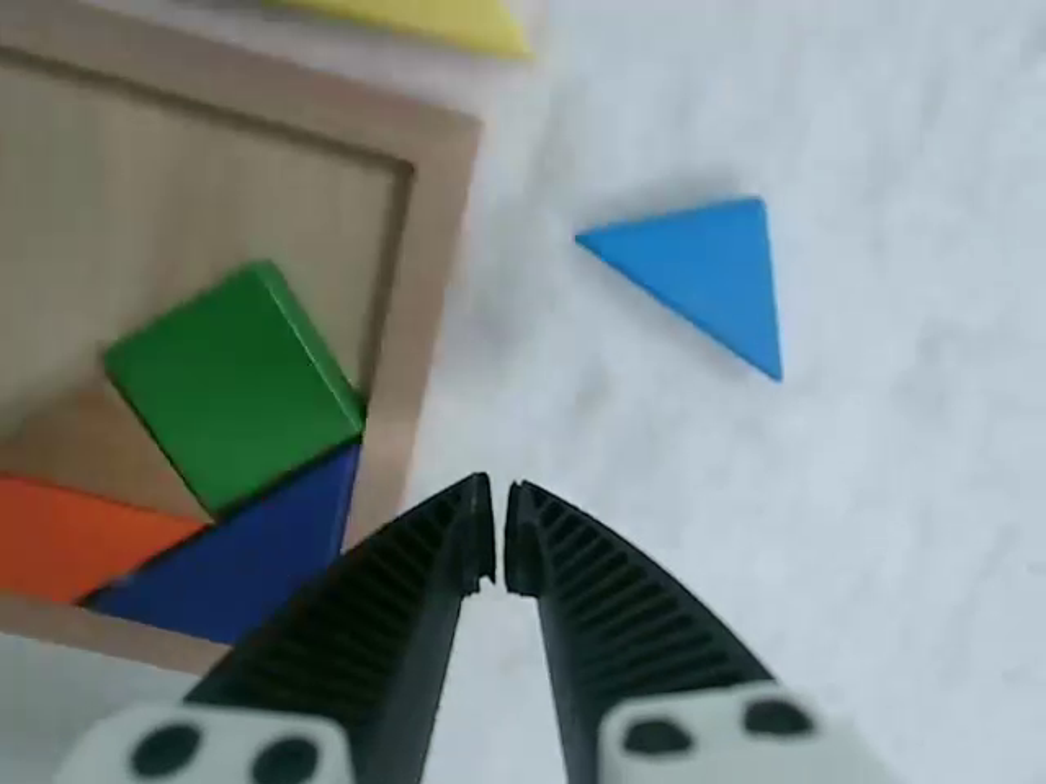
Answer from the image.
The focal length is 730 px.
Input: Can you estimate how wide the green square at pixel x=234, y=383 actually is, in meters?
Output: 0.037 meters
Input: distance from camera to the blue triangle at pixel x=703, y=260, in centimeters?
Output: 13.2 centimeters
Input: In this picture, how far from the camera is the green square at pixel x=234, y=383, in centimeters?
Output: 13.7 centimeters
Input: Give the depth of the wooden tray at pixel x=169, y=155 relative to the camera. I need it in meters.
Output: 0.133 meters
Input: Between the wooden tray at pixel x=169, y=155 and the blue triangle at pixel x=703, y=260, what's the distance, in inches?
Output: 3.8 inches
